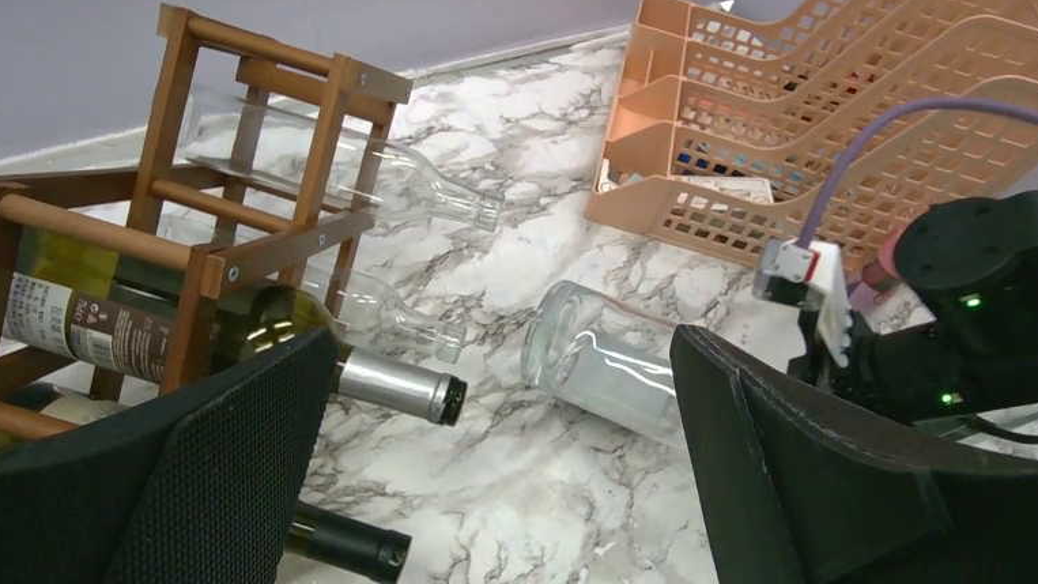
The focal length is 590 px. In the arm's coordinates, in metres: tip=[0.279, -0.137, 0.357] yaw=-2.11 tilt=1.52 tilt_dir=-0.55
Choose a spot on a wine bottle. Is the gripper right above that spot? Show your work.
Wine bottle: at (90, 311)
Spot straight below the gripper: (437, 576)
Gap right in the image ≈ -0.195 m
Gap up in the image ≈ 0.088 m
Image right, in the arm's axes = (cos(yaw), sin(yaw)) = (cos(-2.11), sin(-2.11)) = (-0.513, -0.858)
Image up, in the arm's axes = (-sin(yaw), cos(yaw)) = (0.858, -0.513)
Move = gap right × image right + gap up × image up = -0.195 × (-0.513, -0.858) + 0.088 × (0.858, -0.513) = (0.176, 0.122) m
Goal = tip + move = (0.279, -0.137) + (0.176, 0.122) = (0.455, -0.015) m
Distance to move = √(0.176² + 0.122²) = 0.214 m
Lined up (within 0.02 m)? 0.214 ≥ 0.02, so no
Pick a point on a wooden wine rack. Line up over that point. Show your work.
Wooden wine rack: at (6, 203)
Spot straight below the gripper: (437, 576)
Gap right in the image ≈ -0.222 m
Gap up in the image ≈ 0.114 m
Image right, in the arm's axes = (cos(yaw), sin(yaw)) = (cos(-2.11), sin(-2.11)) = (-0.513, -0.858)
Image up, in the arm's axes = (-sin(yaw), cos(yaw)) = (0.858, -0.513)
Move = gap right × image right + gap up × image up = -0.222 × (-0.513, -0.858) + 0.114 × (0.858, -0.513) = (0.212, 0.132) m
Goal = tip + move = (0.279, -0.137) + (0.212, 0.132) = (0.491, -0.005) m
Distance to move = √(0.212² + 0.132²) = 0.250 m
Lined up already (within 0.02 m)? 0.250 ≥ 0.02, so no
